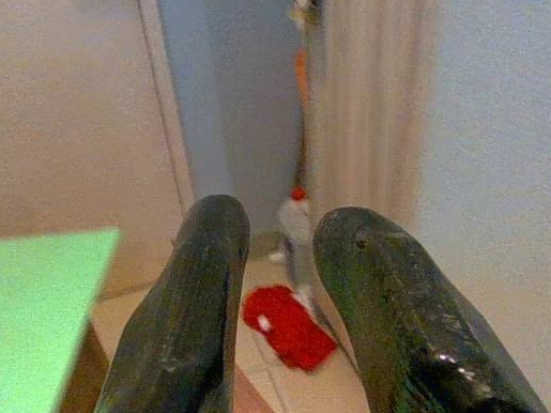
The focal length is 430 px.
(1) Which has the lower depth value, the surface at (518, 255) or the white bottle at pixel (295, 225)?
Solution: the surface at (518, 255)
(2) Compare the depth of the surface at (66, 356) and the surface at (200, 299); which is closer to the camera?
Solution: the surface at (200, 299)
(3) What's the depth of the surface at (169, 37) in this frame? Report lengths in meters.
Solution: 0.900 m
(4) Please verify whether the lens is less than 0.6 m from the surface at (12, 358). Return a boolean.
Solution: true
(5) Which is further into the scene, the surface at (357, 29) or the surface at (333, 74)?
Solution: the surface at (333, 74)
